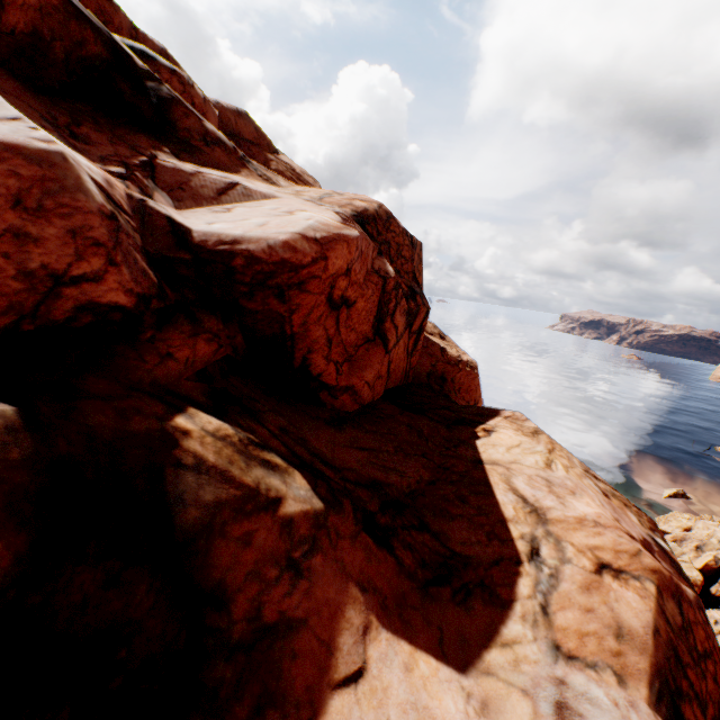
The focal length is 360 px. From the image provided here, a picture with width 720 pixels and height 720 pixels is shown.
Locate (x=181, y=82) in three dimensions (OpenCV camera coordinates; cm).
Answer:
(-840, -1307, 1697)

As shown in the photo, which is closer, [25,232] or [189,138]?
[25,232]

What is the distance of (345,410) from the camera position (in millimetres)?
11445

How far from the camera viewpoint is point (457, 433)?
1196 cm

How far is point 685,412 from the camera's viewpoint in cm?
7862

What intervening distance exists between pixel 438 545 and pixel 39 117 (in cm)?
1403

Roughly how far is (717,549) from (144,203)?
4144 cm

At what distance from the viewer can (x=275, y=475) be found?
22.1ft

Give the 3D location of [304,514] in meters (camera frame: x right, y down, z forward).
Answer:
(-1.01, 2.81, 6.54)

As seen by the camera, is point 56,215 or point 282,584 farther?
point 56,215

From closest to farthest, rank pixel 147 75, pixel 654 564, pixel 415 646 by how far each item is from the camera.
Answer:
pixel 415 646, pixel 654 564, pixel 147 75

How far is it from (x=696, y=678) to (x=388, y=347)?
35.3 ft

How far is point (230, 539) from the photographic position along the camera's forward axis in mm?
5480

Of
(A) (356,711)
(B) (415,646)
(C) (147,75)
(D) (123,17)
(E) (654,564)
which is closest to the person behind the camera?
(A) (356,711)

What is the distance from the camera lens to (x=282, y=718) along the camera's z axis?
484 cm

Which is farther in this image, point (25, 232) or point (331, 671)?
point (25, 232)

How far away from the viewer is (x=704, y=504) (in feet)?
135

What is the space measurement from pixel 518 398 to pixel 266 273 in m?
73.1

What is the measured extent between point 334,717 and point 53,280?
328 inches

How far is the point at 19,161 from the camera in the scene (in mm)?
6391

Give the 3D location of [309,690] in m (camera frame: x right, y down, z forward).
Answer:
(-0.72, 4.76, 5.19)

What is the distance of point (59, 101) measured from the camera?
35.5 feet

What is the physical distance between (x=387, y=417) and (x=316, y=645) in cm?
708
